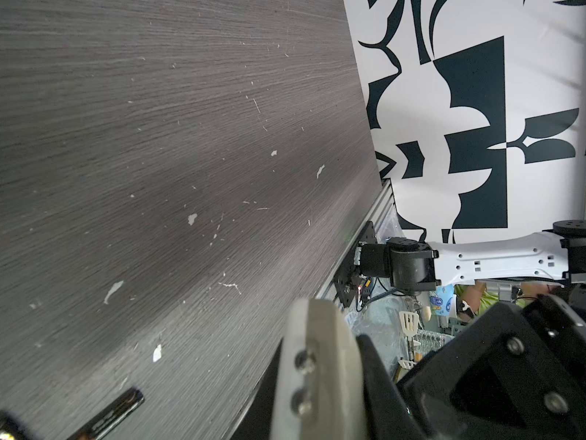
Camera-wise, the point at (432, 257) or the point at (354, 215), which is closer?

the point at (432, 257)

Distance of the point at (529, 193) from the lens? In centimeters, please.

52.4 cm

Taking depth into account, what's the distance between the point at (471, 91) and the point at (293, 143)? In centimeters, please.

45.7 cm

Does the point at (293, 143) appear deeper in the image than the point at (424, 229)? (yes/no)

no

